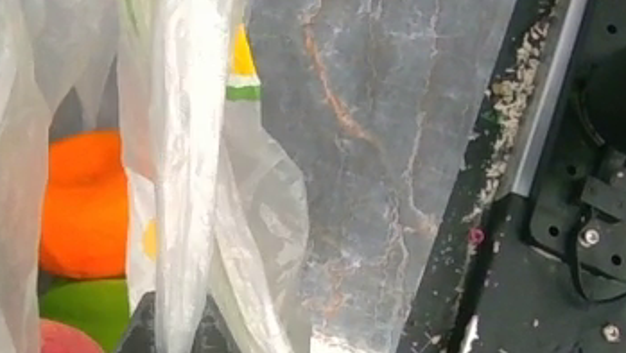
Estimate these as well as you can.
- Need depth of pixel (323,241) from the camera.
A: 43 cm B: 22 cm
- A
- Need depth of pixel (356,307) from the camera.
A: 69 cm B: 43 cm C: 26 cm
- B
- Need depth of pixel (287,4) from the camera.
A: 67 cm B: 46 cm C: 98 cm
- B
